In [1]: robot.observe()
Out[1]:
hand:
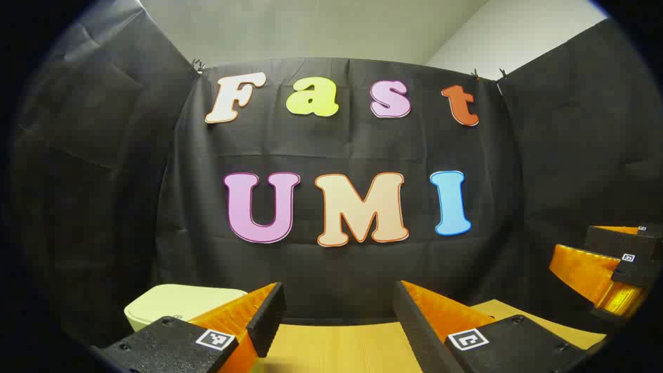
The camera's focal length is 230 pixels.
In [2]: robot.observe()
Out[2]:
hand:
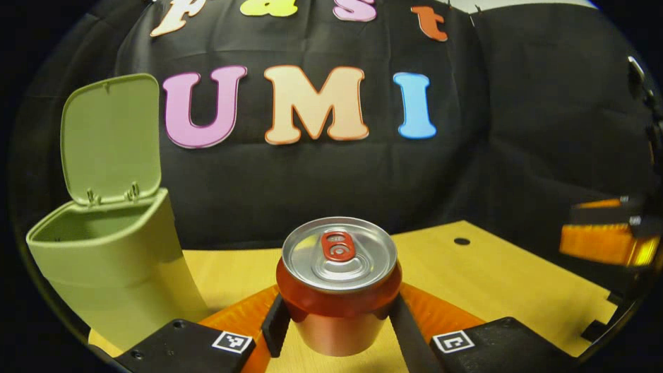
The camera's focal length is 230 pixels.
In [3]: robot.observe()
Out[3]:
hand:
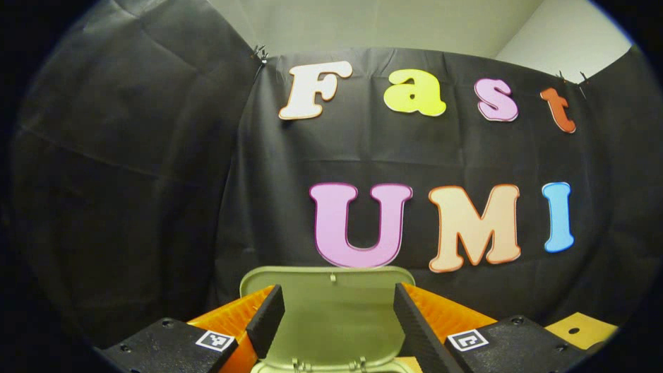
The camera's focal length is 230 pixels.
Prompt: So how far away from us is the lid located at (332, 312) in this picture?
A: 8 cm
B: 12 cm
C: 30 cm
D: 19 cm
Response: D

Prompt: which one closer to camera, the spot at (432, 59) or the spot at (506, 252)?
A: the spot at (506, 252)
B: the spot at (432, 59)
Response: A

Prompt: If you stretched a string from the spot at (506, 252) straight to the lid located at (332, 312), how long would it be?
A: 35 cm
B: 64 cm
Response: B

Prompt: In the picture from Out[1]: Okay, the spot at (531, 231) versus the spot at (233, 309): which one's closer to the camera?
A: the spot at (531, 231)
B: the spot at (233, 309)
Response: B

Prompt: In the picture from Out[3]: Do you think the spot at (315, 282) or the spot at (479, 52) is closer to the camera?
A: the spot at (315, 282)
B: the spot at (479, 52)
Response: A

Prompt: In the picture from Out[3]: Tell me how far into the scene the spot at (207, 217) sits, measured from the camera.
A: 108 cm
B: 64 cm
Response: B

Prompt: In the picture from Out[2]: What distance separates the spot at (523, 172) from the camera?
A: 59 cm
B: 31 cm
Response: A

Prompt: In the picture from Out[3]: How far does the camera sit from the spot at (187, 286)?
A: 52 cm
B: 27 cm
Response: A

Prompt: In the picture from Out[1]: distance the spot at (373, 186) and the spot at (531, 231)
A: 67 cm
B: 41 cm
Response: A

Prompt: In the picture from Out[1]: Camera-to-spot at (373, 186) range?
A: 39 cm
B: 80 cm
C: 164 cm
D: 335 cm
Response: B

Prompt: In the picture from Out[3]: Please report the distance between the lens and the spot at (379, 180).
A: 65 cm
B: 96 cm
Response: A

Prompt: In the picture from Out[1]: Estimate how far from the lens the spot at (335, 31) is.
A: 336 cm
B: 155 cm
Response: B

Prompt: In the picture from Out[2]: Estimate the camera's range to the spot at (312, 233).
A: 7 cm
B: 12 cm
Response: B

